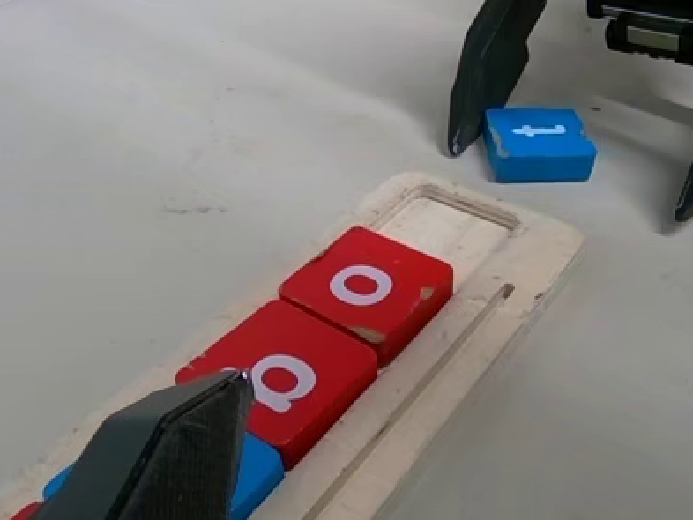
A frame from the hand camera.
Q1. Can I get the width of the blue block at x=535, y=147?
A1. About 1.3 inches across.

